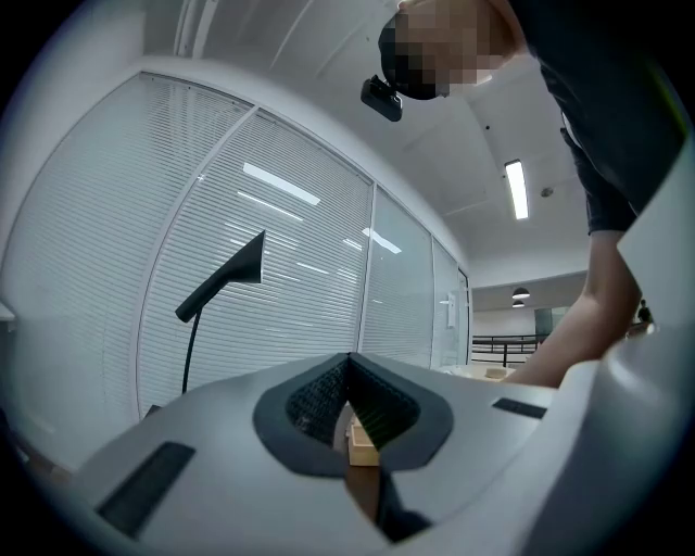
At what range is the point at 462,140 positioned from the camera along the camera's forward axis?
5.079 ft

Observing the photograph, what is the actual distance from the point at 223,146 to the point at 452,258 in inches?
113.65

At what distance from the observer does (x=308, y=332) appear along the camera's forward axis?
2.494 ft

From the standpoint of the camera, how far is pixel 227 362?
51.3cm

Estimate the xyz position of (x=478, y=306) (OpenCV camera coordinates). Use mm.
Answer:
(3830, 919, 4039)

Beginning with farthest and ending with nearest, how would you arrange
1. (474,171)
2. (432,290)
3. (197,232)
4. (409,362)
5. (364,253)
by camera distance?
(474,171) → (432,290) → (409,362) → (364,253) → (197,232)

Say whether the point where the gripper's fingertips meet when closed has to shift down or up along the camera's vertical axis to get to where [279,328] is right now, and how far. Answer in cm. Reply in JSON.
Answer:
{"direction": "down", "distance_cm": 18.1}

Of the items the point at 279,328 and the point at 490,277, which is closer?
the point at 279,328

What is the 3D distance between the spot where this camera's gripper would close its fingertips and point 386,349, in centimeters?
110.5

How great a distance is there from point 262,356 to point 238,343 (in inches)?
4.53

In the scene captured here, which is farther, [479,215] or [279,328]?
[479,215]

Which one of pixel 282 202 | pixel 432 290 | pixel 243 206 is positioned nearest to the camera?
pixel 243 206

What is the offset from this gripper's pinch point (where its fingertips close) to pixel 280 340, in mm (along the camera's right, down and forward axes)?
(-306, 235, 559)

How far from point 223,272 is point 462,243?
12.394 ft

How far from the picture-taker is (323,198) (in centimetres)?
92.1

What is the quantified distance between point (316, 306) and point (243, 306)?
34.0 centimetres

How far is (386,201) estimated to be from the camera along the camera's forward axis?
134.3 centimetres

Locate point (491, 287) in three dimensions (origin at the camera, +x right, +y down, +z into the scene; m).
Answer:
(3.019, 0.246, 2.806)

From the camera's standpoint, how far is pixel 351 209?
1.060 meters

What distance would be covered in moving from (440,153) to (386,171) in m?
1.190

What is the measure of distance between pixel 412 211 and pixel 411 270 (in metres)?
0.663

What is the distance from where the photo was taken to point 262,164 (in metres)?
0.699

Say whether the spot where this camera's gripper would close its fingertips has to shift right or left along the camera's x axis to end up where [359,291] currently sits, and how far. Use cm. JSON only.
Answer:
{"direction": "right", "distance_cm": 6.6}

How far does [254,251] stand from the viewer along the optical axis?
35.7 centimetres

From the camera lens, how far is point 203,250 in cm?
51.5

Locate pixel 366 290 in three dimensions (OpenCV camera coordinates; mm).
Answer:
(116, 94, 1023)
